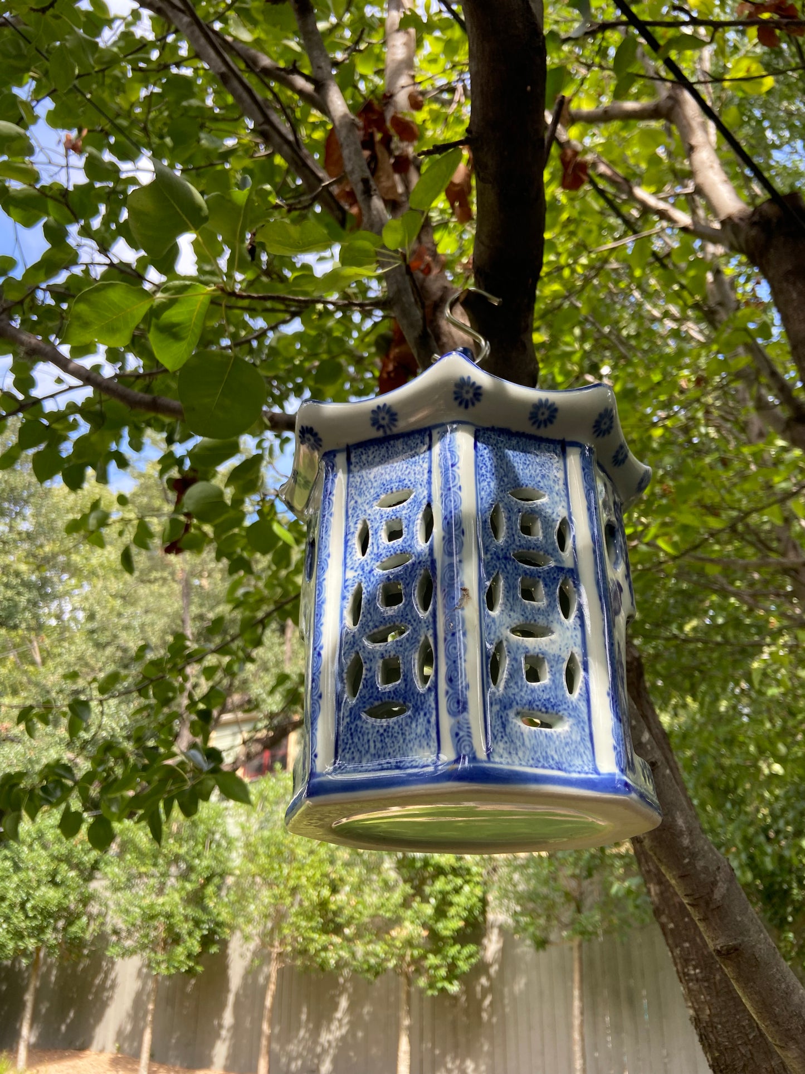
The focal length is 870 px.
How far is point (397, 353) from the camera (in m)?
1.272
